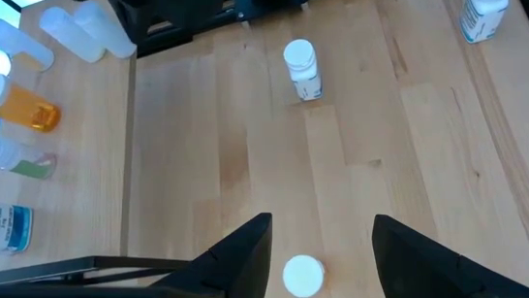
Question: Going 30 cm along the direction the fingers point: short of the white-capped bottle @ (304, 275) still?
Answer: Nope

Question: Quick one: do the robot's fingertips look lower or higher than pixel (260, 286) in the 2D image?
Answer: Higher

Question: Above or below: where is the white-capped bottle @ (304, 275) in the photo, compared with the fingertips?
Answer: Below

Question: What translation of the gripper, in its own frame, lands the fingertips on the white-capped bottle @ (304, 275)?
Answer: 0.1 cm to the left, 16.5 cm down, 18.8 cm forward

